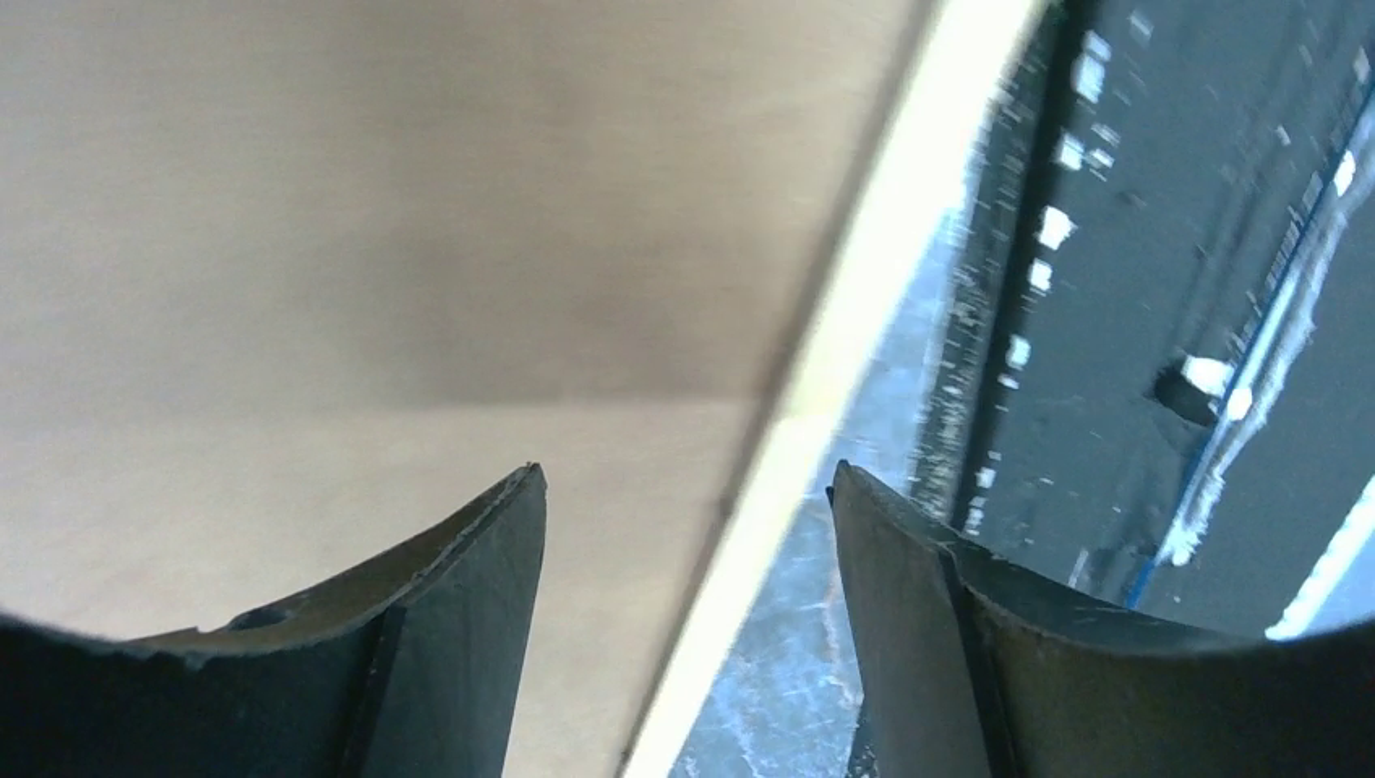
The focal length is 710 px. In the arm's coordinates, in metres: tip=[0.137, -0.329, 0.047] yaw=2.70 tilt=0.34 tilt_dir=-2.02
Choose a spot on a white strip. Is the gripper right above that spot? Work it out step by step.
White strip: pixel (972, 39)
Spot straight below the gripper: (689, 392)
Gap right in the picture ≈ 0.055 m
Gap up in the picture ≈ 0.082 m
Picture right, in the arm's axes = (cos(yaw), sin(yaw)) = (cos(2.70), sin(2.70)) = (-0.904, 0.427)
Picture up, in the arm's axes = (-sin(yaw), cos(yaw)) = (-0.427, -0.904)
Move = gap right × picture right + gap up × picture up = 0.055 × (-0.904, 0.427) + 0.082 × (-0.427, -0.904) = (-0.085, -0.051) m
Target = tip + move = (0.137, -0.329) + (-0.085, -0.051) = (0.052, -0.380) m
Distance to move = √((-0.085)² + (-0.051)²) = 0.099 m
Lined up (within 0.02 m)? 0.099 ≥ 0.02, so no
